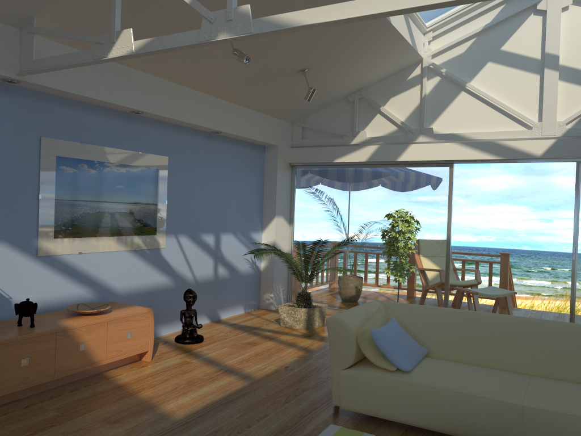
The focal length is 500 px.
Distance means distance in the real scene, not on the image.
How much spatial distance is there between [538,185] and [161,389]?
34.0ft

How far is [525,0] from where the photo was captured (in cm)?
562

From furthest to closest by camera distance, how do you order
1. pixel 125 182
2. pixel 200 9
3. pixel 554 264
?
pixel 554 264
pixel 125 182
pixel 200 9

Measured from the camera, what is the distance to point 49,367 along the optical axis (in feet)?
11.4

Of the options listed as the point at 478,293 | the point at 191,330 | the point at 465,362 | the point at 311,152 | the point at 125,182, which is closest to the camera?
the point at 465,362

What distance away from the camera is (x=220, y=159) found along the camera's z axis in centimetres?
596

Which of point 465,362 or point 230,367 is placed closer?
point 465,362

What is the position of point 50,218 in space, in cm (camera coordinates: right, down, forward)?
(-192, 1, 403)

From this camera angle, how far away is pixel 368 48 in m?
5.44

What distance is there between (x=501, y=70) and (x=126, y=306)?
475 cm

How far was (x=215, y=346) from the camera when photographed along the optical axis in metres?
4.89

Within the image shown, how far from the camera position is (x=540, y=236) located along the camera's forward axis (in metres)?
11.4

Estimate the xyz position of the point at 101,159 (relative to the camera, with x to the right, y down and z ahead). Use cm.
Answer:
(-167, -52, 445)

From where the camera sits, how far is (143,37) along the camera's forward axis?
407 centimetres

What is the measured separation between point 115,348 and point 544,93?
16.4 ft

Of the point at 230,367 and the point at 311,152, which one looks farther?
the point at 311,152

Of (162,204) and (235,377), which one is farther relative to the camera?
(162,204)

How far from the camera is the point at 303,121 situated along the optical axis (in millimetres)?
6972

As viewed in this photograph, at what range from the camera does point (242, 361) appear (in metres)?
4.41

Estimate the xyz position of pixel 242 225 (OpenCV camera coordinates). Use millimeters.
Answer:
(-610, 97, 6404)

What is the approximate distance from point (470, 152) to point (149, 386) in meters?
4.24

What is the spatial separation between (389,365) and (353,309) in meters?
0.52

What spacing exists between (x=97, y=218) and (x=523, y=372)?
3.57m
